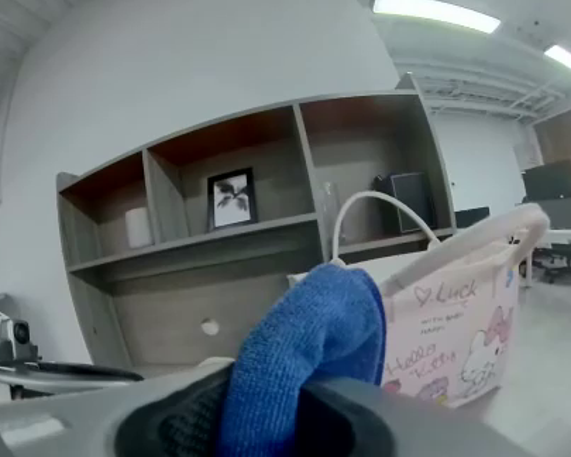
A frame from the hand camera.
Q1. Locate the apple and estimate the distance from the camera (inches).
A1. not in frame

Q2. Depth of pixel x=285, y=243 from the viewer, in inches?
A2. 19.0in

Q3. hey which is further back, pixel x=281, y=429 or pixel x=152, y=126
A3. pixel x=152, y=126

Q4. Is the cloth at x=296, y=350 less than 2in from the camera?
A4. no

